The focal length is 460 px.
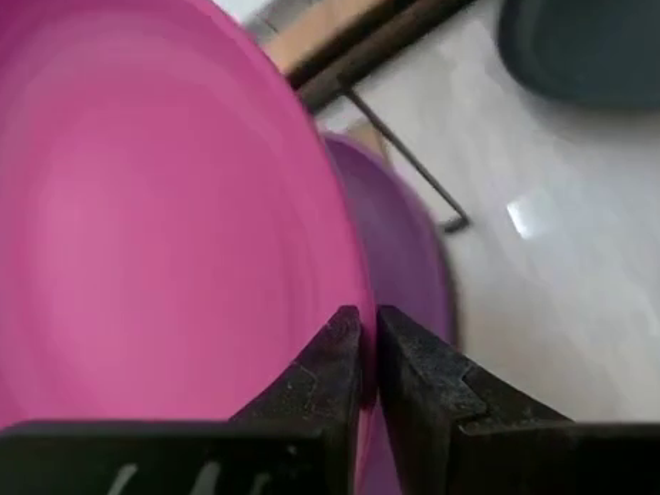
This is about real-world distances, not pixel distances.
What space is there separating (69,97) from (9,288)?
0.313 ft

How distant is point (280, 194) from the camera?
0.137m

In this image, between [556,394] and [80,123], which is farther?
[556,394]

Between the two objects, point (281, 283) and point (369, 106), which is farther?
point (369, 106)

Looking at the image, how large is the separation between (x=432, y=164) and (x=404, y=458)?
31.4 centimetres

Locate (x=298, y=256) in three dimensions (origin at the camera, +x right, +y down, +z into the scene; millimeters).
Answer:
(-9, 3, 138)

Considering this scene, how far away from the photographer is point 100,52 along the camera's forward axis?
157mm

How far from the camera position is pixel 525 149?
0.328 metres

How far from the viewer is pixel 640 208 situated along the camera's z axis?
27.3 cm

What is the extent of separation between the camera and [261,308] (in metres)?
0.152

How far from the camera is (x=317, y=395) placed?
2.53 inches

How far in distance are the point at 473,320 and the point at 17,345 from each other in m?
0.261

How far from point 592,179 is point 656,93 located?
0.061 meters

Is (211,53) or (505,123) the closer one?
(211,53)

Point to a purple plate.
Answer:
[418, 257]

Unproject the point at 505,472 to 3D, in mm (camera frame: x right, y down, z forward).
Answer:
(17, 22, 45)

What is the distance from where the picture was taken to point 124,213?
0.173 meters

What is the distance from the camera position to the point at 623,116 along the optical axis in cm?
29.5
